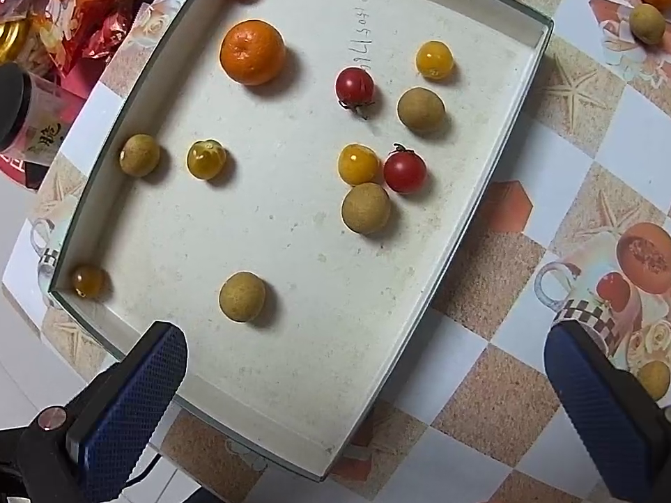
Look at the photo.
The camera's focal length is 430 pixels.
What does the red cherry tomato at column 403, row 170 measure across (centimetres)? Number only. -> 2
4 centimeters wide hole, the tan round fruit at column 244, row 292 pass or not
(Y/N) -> Y
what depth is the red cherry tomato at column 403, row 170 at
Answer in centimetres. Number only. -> 22
